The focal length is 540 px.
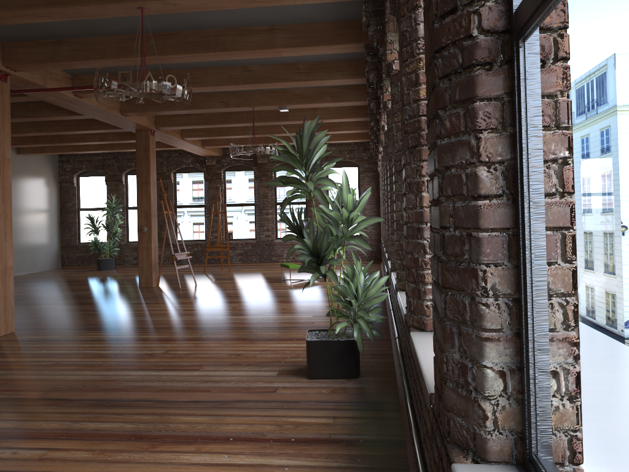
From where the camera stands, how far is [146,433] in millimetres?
3285

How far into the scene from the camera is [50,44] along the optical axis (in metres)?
6.21

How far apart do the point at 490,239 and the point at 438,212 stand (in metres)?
0.20

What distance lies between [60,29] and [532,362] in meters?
6.16

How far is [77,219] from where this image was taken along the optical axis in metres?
16.0

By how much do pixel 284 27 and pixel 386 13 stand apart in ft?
6.93

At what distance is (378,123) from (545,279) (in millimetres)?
7801

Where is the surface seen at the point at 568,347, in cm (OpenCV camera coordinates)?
(46, 25, 98)

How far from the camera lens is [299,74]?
7379 millimetres

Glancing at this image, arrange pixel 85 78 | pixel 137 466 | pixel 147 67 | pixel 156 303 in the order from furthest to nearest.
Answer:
pixel 156 303, pixel 85 78, pixel 147 67, pixel 137 466

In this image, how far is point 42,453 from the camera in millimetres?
3033

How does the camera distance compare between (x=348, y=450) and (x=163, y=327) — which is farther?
(x=163, y=327)

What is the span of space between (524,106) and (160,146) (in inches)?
522

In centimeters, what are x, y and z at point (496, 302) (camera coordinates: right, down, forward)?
(42, 21, 127)

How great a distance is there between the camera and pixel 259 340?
575cm

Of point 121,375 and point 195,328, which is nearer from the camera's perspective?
point 121,375

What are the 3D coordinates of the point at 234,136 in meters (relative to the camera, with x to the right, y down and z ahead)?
(-1.75, -1.65, 12.00)

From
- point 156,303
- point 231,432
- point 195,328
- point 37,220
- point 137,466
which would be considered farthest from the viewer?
point 37,220

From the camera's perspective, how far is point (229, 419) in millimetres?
3482

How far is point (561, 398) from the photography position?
103cm

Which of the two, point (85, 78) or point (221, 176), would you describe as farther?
point (221, 176)

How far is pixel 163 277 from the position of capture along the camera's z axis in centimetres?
1250

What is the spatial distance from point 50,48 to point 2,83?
795mm
